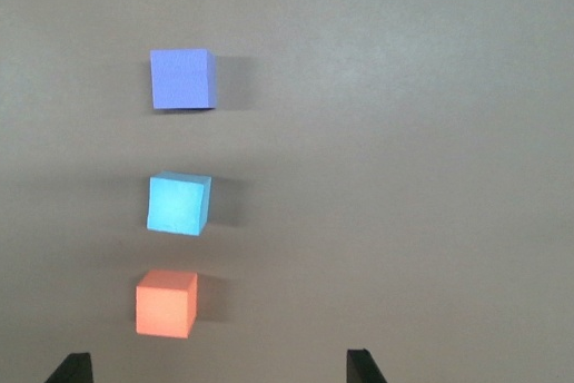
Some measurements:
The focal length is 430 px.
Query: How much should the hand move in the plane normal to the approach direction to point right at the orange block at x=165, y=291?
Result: 3.3 in left, then 3.4 in down
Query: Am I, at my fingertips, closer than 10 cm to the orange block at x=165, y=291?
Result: No
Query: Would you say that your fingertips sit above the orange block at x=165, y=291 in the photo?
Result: No
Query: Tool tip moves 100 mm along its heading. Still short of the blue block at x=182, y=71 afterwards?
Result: Yes
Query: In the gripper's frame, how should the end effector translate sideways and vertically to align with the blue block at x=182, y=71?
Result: 2.2 in left, then 6.3 in up
